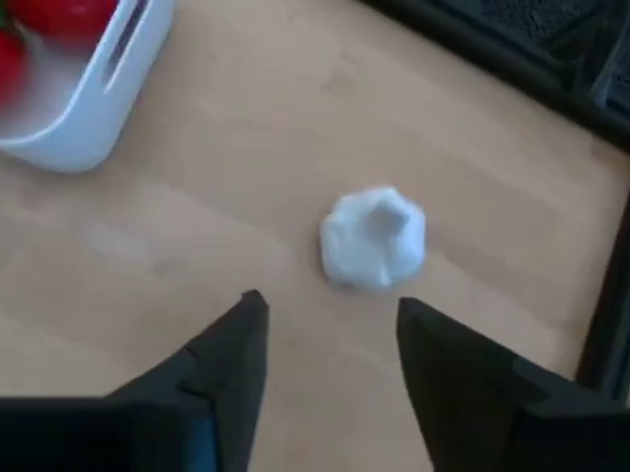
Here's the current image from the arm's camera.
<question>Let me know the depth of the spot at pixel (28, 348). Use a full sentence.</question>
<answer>By my estimate, the spot at pixel (28, 348) is 210 millimeters from the camera.</answer>
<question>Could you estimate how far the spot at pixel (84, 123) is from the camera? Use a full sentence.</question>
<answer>From the lens, the spot at pixel (84, 123) is about 169 millimeters away.</answer>
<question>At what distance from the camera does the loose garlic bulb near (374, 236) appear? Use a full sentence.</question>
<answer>The picture puts the loose garlic bulb near (374, 236) at a depth of 215 millimeters.</answer>
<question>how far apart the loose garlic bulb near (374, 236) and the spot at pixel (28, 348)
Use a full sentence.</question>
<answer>Measured in 3D, the distance from the loose garlic bulb near (374, 236) to the spot at pixel (28, 348) is 186 millimeters.</answer>
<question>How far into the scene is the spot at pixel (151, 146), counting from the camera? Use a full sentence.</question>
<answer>The scene depth at the spot at pixel (151, 146) is 235 millimeters.</answer>
